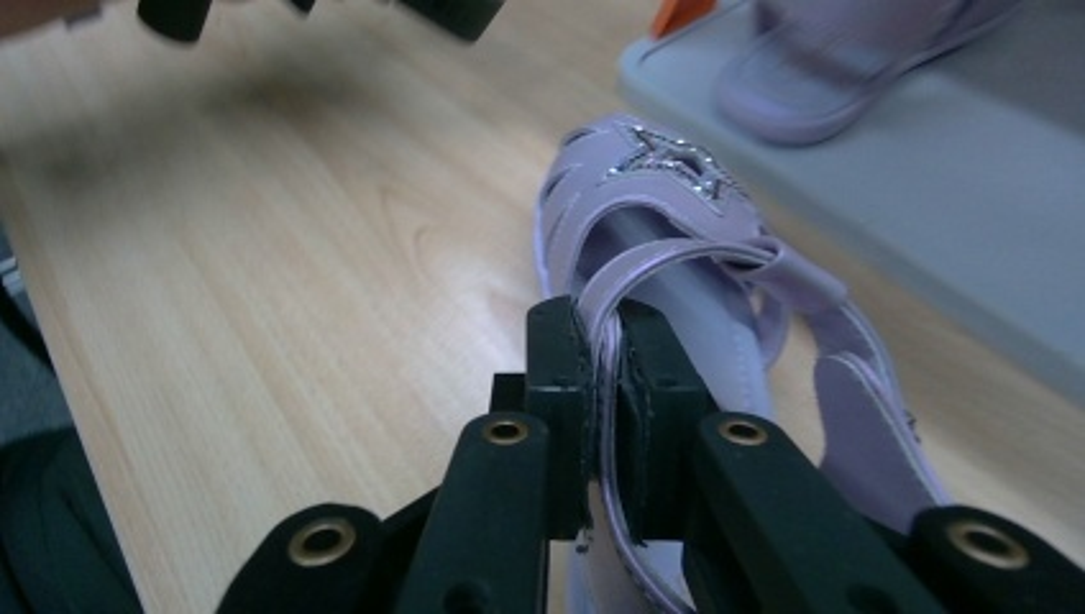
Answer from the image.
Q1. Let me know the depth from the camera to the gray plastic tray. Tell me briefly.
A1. Looks like 0.199 metres.

